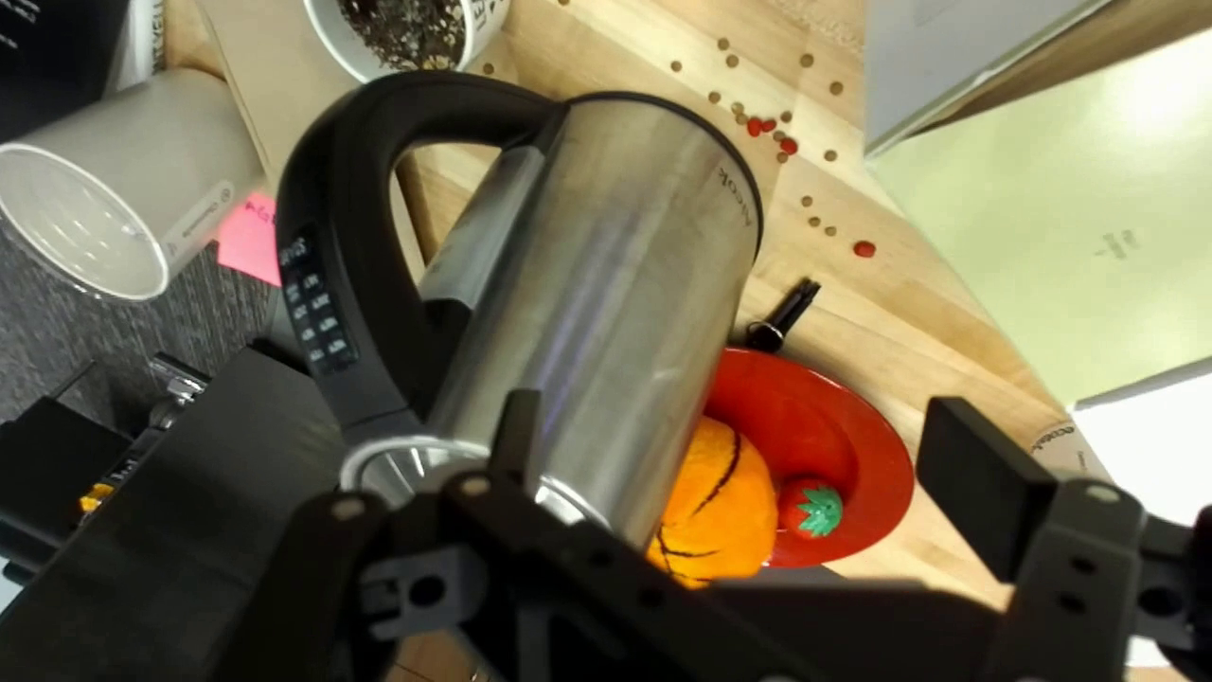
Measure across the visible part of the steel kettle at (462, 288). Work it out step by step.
Physical size ≈ 19.6 cm
Endpoints: (279, 257), (726, 334)
Size in pixels = √((726 − 279)² + (334 − 257)²) = 454 px
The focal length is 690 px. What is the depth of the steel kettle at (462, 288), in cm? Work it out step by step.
Distance from the camera = focal length × physical size / size in pixels = 690 × 19.6 / 454 = 29.8 cm
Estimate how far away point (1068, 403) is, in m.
0.217
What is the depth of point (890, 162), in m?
0.181
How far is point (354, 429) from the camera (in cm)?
24.1
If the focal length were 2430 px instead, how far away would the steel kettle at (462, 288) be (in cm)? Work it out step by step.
Distance from the camera = focal length × physical size / size in pixels = 2430 × 19.6 / 454 = 104.9 cm
